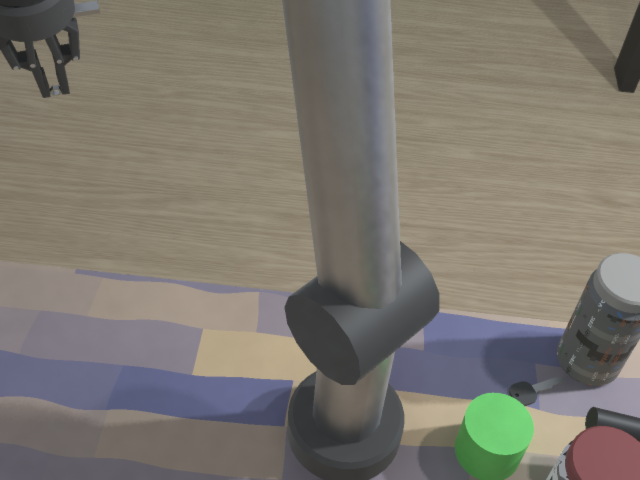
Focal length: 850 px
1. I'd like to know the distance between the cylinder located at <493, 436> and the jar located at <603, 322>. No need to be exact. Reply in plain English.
It comes to 135 mm.
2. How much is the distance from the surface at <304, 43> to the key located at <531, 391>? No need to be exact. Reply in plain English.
Somewhere around 455 mm.
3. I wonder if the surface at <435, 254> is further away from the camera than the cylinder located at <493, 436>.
yes
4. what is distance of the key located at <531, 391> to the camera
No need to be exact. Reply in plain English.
Its depth is about 778 mm.
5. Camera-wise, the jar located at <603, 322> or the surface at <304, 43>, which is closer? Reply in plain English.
The surface at <304, 43> is closer to the camera.
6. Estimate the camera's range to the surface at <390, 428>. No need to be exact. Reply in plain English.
Roughly 710 mm from the viewpoint.
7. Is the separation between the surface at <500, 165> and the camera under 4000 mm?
yes
